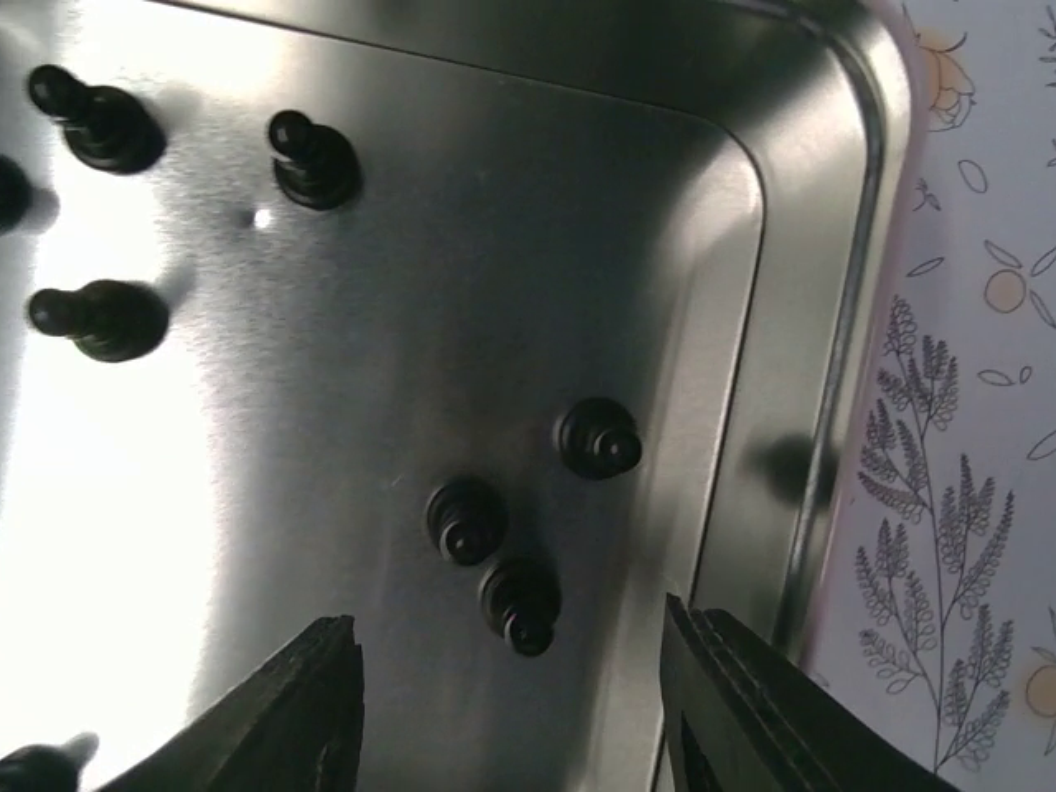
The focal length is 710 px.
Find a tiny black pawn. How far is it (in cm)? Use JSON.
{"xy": [114, 136], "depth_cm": 12.5}
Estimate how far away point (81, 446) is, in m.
0.137
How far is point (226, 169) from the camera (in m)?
0.136
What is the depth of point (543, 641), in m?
0.126
